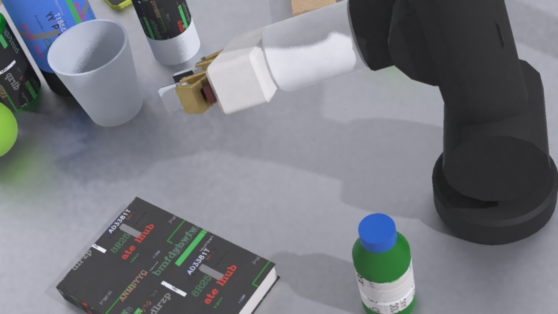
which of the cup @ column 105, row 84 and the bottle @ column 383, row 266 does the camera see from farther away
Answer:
the cup
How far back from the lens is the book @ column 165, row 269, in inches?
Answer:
30.7 inches
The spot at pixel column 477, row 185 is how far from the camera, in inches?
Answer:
27.9 inches
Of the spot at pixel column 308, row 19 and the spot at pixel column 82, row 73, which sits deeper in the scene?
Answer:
the spot at pixel column 82, row 73
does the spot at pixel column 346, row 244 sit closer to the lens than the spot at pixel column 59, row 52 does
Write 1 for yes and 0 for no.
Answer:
1
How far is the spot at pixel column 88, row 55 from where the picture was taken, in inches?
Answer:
37.8 inches
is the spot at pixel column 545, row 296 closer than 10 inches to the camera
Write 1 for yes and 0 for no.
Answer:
0
